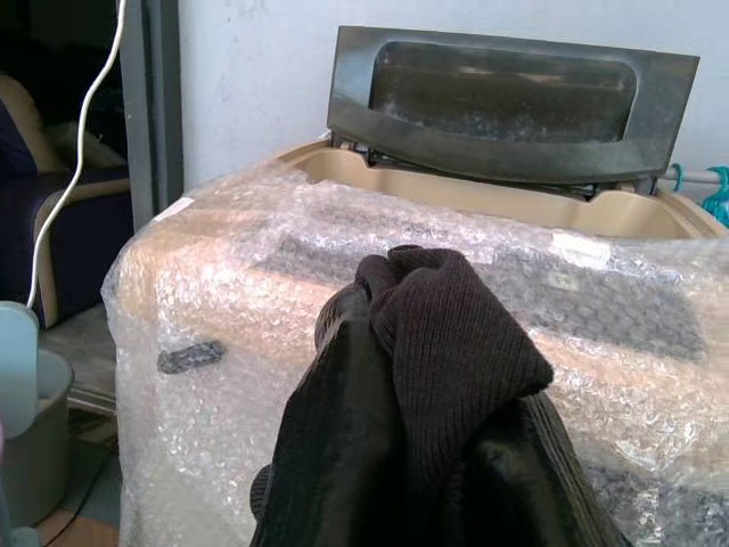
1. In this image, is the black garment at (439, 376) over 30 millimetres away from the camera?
Yes.
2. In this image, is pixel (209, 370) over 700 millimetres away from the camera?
No.
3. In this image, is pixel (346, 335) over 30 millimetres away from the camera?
Yes.
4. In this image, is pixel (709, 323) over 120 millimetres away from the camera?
Yes.
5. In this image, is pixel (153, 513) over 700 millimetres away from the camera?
No.
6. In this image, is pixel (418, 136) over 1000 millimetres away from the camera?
No.
